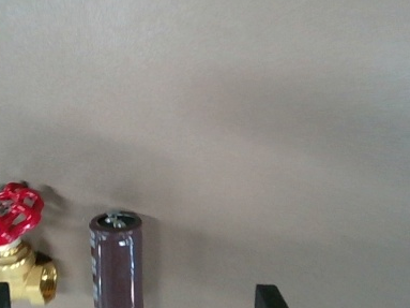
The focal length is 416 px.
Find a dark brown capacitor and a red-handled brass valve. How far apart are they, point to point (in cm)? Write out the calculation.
Dark brown capacitor: at (116, 268), depth ~ 22.8 cm
Red-handled brass valve: at (7, 242), depth ~ 21.7 cm
Gap across the image ~ 5.9 cm
Depth gap = 22.8 - 21.7 = 1.1 cm
Distance = sqrt(gap across the image**2 + depth gap**2) = sqrt(5.9**2 + 1.1**2) = 6.0 cm
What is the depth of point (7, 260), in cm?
24.0
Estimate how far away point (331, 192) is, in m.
0.226
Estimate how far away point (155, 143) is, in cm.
23.7
